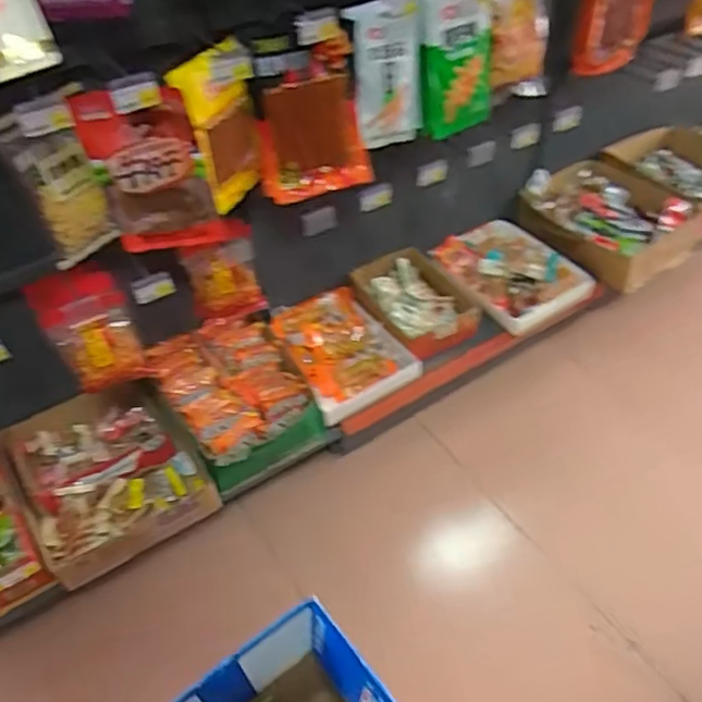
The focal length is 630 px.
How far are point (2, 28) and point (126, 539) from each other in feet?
2.713

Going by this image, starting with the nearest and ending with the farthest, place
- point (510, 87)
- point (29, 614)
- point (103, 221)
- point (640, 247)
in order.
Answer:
point (103, 221), point (29, 614), point (510, 87), point (640, 247)

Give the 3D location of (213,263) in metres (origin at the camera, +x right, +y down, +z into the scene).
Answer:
(-0.263, -0.163, 1.286)

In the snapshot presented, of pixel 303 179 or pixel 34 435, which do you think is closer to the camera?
pixel 303 179

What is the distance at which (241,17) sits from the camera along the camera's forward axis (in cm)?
111.1

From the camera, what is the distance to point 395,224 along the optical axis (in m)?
1.816

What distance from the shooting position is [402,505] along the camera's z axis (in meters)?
2.173

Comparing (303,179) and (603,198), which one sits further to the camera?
(603,198)

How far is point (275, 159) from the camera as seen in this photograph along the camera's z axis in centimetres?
126.0

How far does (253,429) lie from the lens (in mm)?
1288

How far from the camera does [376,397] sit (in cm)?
144.0

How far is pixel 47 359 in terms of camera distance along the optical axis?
4.246 ft

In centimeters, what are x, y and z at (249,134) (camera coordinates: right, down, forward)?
(-17.9, -38.5, 121.8)

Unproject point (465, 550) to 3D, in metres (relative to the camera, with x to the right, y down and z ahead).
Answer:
(0.403, 0.703, 2.134)

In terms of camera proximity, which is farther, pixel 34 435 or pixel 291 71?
pixel 34 435

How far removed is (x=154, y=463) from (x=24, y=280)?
1.399 feet

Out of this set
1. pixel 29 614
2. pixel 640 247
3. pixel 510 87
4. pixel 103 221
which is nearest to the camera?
pixel 103 221

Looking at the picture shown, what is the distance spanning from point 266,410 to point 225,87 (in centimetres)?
59.2

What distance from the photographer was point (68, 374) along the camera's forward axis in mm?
1327

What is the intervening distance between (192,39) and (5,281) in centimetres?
53.6

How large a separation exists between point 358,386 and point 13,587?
0.779 metres

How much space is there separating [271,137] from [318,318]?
0.494 metres

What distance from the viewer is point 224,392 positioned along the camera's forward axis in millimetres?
1349
